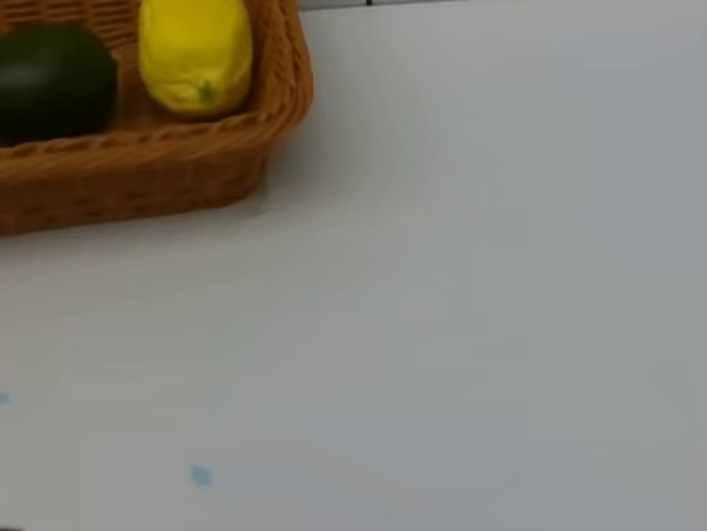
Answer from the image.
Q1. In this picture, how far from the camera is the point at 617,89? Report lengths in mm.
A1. Approximately 617mm.

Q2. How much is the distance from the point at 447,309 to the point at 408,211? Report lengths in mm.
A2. approx 71mm

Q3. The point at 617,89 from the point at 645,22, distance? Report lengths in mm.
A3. The distance is about 73mm.

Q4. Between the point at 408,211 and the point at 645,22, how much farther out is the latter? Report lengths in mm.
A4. Roughly 108mm.

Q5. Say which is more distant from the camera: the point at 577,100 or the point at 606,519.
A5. That's the point at 577,100.

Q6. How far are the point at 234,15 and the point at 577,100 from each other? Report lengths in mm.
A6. It comes to 198mm.

